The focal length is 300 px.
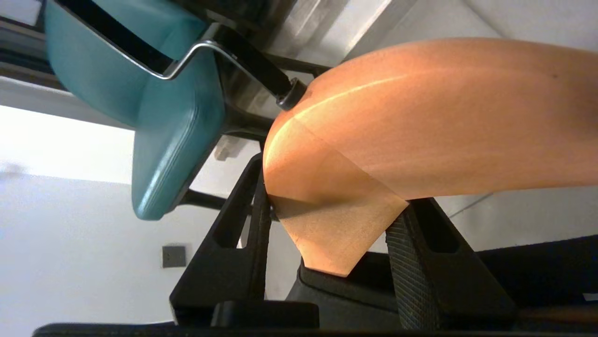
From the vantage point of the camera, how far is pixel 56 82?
0.92 m

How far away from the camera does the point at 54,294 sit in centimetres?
97.9

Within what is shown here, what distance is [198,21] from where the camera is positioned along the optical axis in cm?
71.6

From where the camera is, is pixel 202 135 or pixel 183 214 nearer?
pixel 202 135

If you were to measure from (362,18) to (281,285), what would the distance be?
1.12 m

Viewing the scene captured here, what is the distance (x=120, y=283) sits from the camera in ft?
3.62

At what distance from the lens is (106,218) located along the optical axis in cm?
116.0

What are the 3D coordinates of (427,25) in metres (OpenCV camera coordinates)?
(0.355, -0.402, 0.829)

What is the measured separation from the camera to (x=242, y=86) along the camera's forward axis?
116.2 centimetres

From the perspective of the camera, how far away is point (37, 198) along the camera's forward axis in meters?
1.05

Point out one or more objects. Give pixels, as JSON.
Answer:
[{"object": "wooden hanger", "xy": [420, 121]}]

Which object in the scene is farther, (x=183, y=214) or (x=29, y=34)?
(x=183, y=214)

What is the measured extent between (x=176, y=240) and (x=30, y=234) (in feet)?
1.57

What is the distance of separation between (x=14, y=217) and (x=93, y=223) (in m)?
0.22

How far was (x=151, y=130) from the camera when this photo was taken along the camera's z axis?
0.76 meters

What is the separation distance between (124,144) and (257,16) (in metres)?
0.66

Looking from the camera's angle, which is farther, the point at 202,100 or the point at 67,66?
the point at 67,66

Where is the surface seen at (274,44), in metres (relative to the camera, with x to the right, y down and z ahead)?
(-0.085, -0.467, 1.114)
